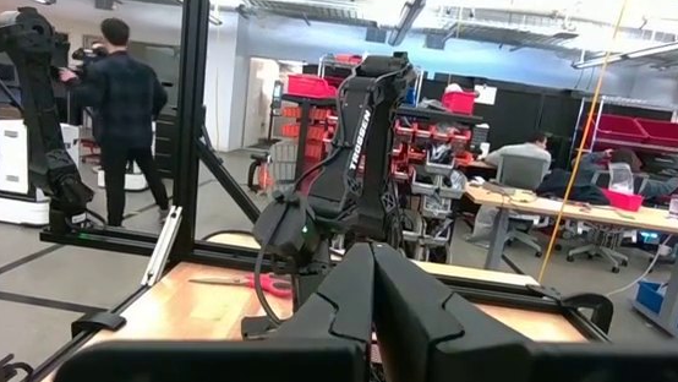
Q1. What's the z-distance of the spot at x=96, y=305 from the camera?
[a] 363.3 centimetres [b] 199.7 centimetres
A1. [b]

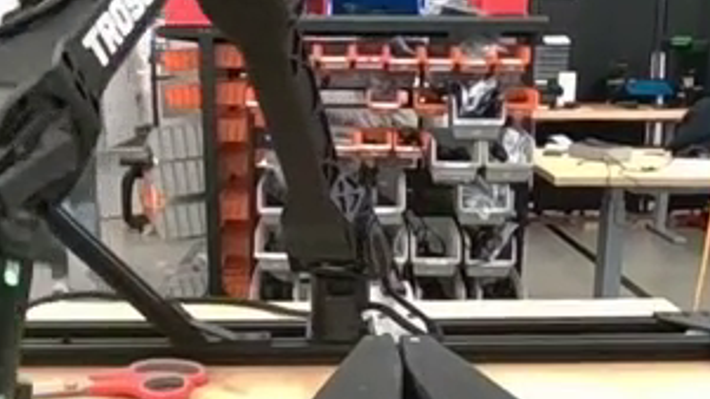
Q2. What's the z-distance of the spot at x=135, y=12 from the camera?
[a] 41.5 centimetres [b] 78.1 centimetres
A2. [a]

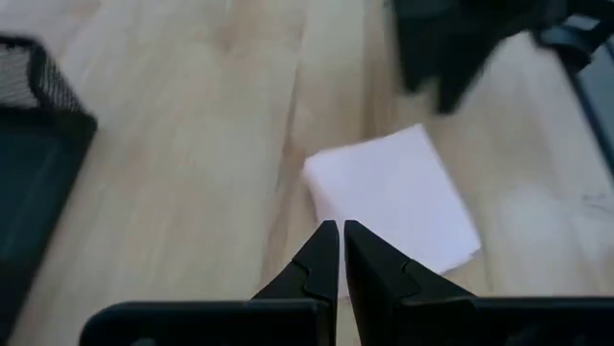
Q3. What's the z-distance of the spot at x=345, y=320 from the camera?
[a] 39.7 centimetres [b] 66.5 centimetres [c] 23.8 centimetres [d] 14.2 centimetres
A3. [d]

